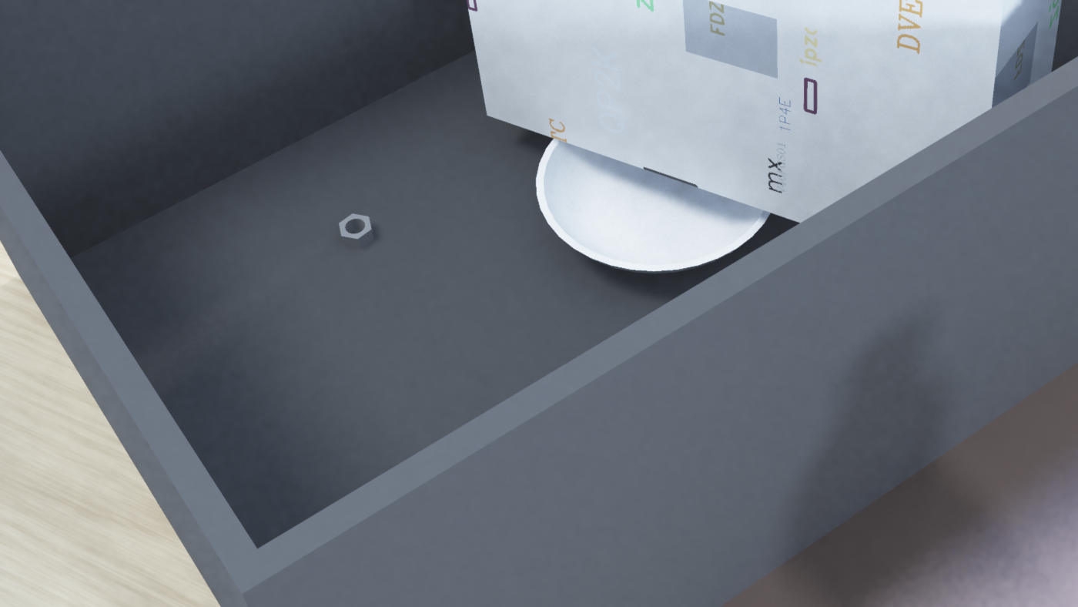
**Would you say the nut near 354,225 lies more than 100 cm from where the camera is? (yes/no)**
No

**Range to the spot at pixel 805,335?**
43.1 cm

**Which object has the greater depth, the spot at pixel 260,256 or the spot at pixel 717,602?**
The spot at pixel 260,256

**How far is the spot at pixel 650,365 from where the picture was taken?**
39.2 cm

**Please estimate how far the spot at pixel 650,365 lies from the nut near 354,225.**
27.7 cm

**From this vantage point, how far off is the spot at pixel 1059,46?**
61.7 cm

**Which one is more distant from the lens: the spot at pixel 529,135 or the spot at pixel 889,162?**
The spot at pixel 529,135

